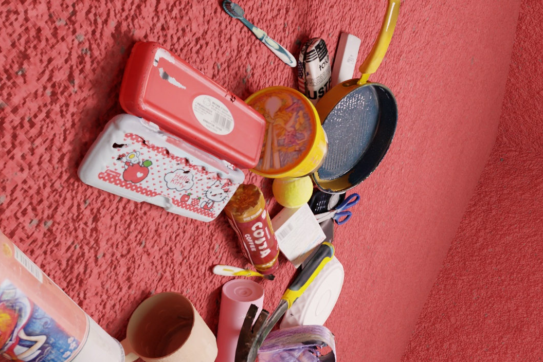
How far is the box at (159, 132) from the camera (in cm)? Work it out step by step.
Edges: (118, 98), (258, 161)
Actual span ≈ 16.7 cm
Apparent span = √((258 − 118)² + (161 − 98)²) = 154 px
Focal length ≈ 470 px
Depth = focal length × actual span / apparent span = 470 × 16.7 / 154 = 51.0 cm
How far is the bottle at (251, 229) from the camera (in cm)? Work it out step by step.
Edges: (239, 185), (269, 273)
Actual span ≈ 14.0 cm
Apparent span = √((269 − 239)² + (273 − 185)²) = 93 px
Depth = focal length × actual span / apparent span = 470 × 14.0 / 93 = 70.8 cm
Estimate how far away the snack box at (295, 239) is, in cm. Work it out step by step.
Edges: (283, 208), (310, 254)
Actual span ≈ 9.6 cm
Apparent span = √((310 − 283)² + (254 − 208)²) = 53 px
Depth = focal length × actual span / apparent span = 470 × 9.6 / 53 = 85.1 cm
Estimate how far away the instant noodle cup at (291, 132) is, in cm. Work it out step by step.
Edges: (283, 86), (283, 177)
Actual span ≈ 12.6 cm
Apparent span = 177 − 86 = 91 px
Depth = focal length × actual span / apparent span = 470 × 12.6 / 91 = 65.1 cm
